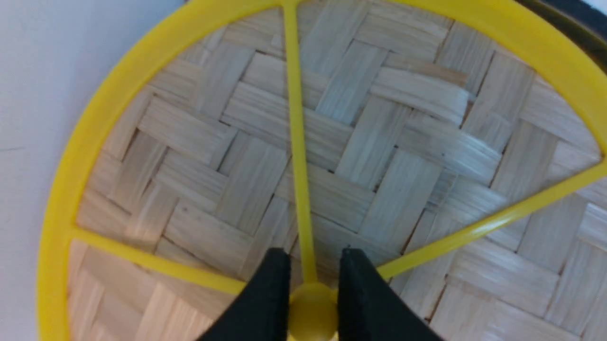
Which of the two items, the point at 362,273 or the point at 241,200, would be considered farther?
the point at 241,200

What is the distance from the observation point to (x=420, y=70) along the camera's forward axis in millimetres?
125

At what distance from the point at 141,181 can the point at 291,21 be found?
0.217 ft

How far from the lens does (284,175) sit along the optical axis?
12.3cm

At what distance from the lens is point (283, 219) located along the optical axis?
0.122 m

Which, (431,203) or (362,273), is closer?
(362,273)

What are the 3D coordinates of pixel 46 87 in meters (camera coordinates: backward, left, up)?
(-0.187, 0.113, 0.039)

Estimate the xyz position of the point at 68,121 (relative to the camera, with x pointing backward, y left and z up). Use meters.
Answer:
(-0.203, 0.111, 0.025)

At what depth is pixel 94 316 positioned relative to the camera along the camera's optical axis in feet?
0.426

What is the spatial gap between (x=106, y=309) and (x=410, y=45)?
120mm

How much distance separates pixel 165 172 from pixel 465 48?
95 mm

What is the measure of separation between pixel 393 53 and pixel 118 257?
10.2cm

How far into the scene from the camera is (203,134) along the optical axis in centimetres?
12.8

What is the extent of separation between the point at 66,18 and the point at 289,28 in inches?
4.66

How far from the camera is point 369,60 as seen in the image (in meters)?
0.129

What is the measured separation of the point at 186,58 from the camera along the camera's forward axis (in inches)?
5.31

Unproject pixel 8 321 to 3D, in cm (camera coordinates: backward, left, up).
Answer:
(-19.6, 13.6, -6.7)

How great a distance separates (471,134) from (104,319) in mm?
120

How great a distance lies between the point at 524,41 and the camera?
4.73 inches

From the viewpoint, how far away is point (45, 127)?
0.192 meters
